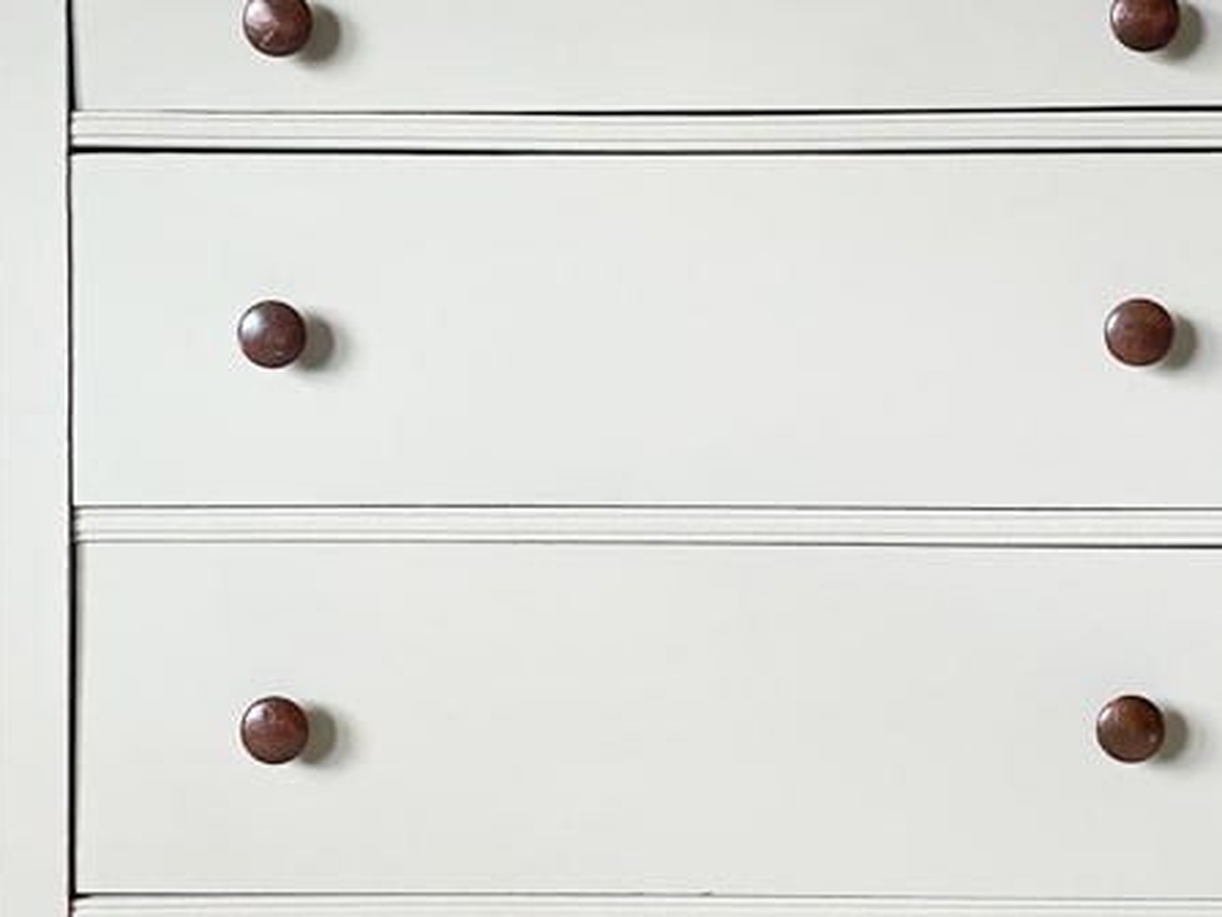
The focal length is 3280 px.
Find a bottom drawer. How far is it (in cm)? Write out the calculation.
Position in the image: (650, 721)
Edge pixels: (85, 713), (1215, 721)
Span in pixels = √((1215 − 85)² + (721 − 713)²) = 1130 px
Physical span ≈ 66.2 cm
Distance = focal length × physical span ÷ span in pixels = 3280 × 66.2 ÷ 1130 = 192.2 cm
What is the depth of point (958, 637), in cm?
191.2
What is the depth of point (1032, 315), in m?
1.887
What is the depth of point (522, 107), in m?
1.879
